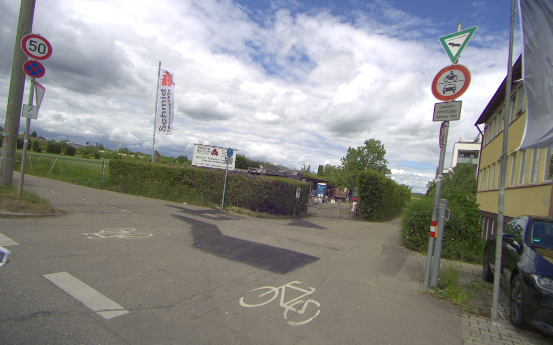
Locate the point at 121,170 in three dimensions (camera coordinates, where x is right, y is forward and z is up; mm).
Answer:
(-9405, 17142, 591)

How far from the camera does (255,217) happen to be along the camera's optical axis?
13.2 metres

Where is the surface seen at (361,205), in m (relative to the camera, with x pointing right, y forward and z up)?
(6.49, 22.17, -1.87)

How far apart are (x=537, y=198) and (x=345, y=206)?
87.4 ft

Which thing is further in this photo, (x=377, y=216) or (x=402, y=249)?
(x=377, y=216)

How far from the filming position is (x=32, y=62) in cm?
748

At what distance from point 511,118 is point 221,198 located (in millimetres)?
11803

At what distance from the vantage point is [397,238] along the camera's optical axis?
39.1 ft

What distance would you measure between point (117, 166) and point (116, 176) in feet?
2.06

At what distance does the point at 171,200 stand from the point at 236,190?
3.77 m

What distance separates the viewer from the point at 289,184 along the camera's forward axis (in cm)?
1521

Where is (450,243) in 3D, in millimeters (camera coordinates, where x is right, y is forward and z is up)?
(5124, 8418, -1792)

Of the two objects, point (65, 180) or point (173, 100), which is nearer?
point (173, 100)

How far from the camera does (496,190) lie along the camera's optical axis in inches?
668

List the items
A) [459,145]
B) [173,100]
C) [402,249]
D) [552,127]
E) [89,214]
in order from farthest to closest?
[459,145], [173,100], [402,249], [89,214], [552,127]

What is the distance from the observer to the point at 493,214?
56.0 feet

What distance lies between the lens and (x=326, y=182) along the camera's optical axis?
49153 millimetres

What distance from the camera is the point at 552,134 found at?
144 inches

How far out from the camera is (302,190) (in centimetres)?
1755

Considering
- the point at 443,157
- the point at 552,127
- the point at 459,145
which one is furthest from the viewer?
the point at 459,145

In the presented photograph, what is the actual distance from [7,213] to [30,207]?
1.61ft

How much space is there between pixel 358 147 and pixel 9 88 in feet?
160

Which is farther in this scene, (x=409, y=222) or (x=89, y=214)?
(x=409, y=222)
